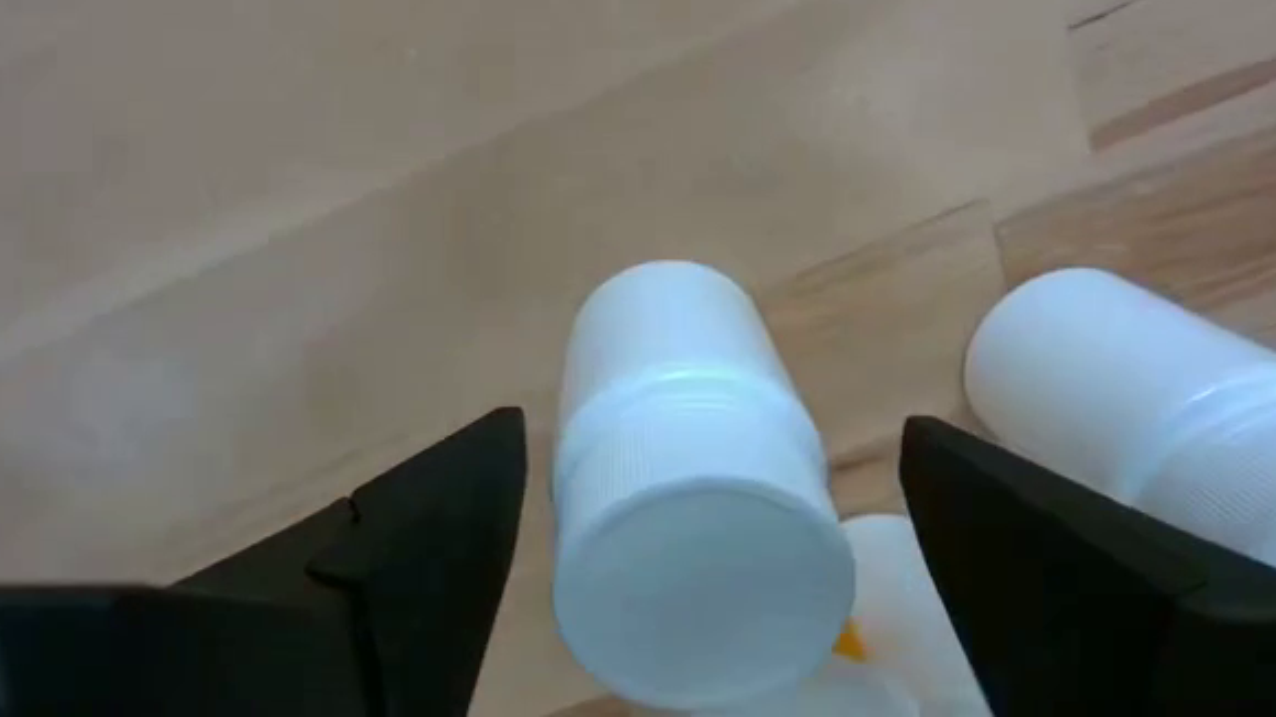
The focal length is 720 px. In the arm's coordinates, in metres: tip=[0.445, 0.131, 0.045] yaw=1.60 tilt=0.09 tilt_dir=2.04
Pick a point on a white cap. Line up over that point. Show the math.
White cap: at (707, 575)
Going straight down, the gripper lands at: (726, 451)
Gap right in the image ~ -0.007 m
Gap up in the image ~ -0.002 m
Image right, in the arm's axes = (cos(yaw), sin(yaw)) = (cos(1.60), sin(1.60)) = (-0.029, 1.000)
Image up, in the arm's axes = (-sin(yaw), cos(yaw)) = (-1.000, -0.029)
Move = gap right * image right + gap up * image up = -0.007 * (-0.029, 1.000) + (-0.002) * (-1.000, -0.029) = (0.002, -0.007) m
Goal = tip + move = (0.445, 0.131) + (0.002, -0.007) = (0.447, 0.124) m
Distance to move = sqrt(0.002**2 + (-0.007)**2) = 0.007 m
Lined up before the move (within 0.02 m)? 0.007 < 0.02, so yes
